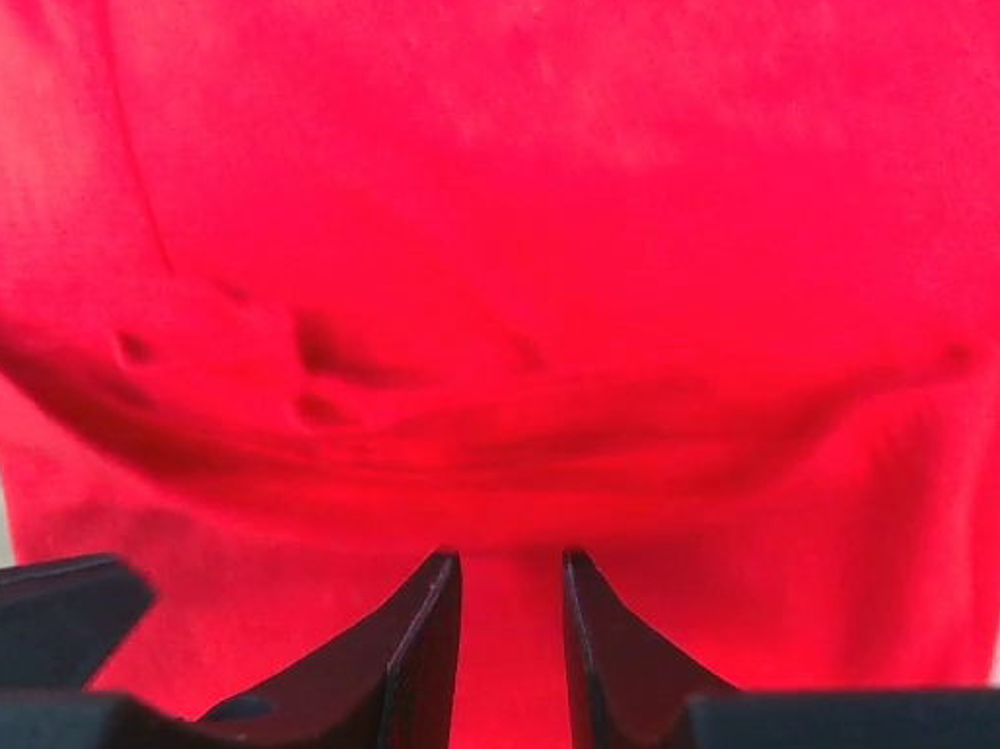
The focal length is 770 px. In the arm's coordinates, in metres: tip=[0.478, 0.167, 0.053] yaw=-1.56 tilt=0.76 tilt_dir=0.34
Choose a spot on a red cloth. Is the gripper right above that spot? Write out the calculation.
Red cloth: pixel (670, 283)
Where the gripper would land: (541, 533)
Error right in the picture ≈ 0.028 m
Error up in the picture ≈ 0.054 m
Picture right, in the arm's axes = (cos(yaw), sin(yaw)) = (cos(-1.56), sin(-1.56)) = (0.011, -1.000)
Picture up, in the arm's axes = (-sin(yaw), cos(yaw)) = (1.000, 0.011)
Move = error right · picture right + error up · picture up = 0.028 · (0.011, -1.000) + 0.054 · (1.000, 0.011) = (0.054, -0.027) m
New position = tip + move = (0.478, 0.167) + (0.054, -0.027) = (0.532, 0.140) m
Distance to move = √(0.054² + (-0.027)²) = 0.060 m
Lined up (within 0.02 m)? 0.060 ≥ 0.02, so no
